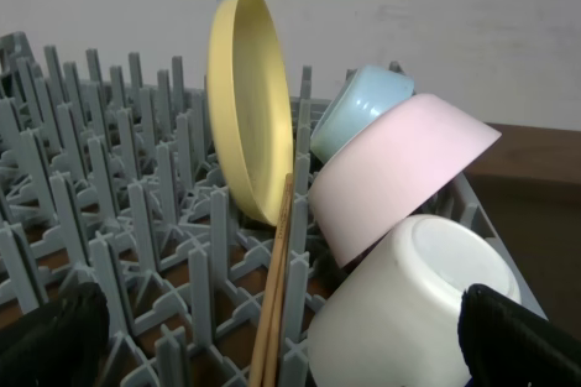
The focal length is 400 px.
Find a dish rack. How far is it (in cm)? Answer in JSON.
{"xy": [55, 191], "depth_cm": 26.3}
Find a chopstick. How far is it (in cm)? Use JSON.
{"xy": [273, 287], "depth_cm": 26.0}
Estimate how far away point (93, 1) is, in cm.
57.3
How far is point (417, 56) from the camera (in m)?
0.57
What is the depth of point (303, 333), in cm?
26.0
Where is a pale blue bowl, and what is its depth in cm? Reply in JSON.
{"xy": [376, 89], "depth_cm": 34.8}
